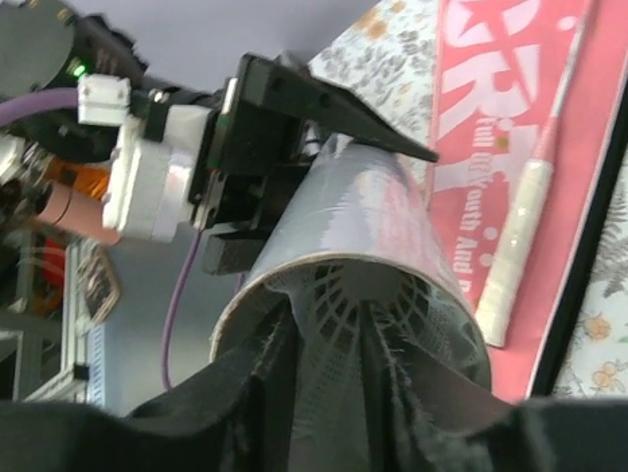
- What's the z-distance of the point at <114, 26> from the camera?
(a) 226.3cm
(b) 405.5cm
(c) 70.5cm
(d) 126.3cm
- c
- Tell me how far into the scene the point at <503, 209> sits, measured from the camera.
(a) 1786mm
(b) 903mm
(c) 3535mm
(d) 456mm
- d
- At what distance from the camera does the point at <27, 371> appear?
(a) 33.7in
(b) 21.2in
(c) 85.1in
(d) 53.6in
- c
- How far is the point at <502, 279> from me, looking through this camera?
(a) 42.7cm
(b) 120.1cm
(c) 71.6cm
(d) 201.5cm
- a
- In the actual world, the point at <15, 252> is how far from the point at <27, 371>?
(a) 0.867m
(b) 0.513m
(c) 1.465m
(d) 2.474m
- a
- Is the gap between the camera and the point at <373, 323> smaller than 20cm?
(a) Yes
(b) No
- a
